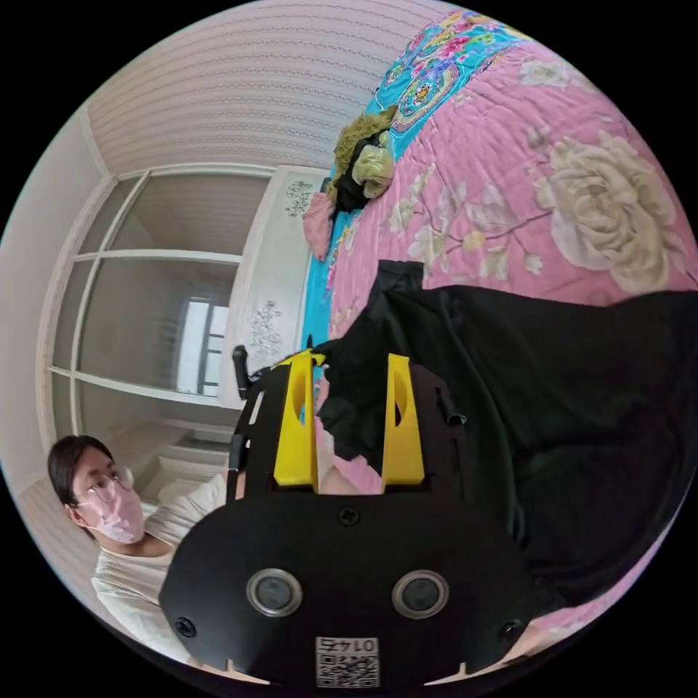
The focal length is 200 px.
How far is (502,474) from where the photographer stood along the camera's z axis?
146 millimetres

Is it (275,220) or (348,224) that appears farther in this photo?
(275,220)

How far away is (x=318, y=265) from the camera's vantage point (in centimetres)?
121.6

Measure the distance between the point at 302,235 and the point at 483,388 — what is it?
1.527m

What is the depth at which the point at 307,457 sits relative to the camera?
6.5 centimetres

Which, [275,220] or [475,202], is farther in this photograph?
[275,220]

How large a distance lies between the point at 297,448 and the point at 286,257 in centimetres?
146.5

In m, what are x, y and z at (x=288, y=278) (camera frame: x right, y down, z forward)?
(-0.388, -0.522, 1.279)

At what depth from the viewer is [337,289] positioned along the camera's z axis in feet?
2.529

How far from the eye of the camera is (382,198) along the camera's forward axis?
1.607 ft

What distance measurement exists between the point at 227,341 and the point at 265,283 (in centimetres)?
45.4

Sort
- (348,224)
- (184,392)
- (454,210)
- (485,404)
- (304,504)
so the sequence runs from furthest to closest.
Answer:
(184,392) → (348,224) → (454,210) → (485,404) → (304,504)

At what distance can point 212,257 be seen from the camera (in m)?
1.193

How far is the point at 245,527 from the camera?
39 millimetres

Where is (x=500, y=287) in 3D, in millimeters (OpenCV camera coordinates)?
(178, -79, 188)

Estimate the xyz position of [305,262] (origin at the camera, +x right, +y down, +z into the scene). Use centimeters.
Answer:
(-28.0, -64.5, 131.3)

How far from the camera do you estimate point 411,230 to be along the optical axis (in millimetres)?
348

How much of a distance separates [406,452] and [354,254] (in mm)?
681

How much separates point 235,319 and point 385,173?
45.61 inches

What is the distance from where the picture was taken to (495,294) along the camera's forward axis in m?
0.184

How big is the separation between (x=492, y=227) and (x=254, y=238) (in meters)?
1.504

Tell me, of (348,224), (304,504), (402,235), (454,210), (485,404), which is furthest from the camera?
(348,224)
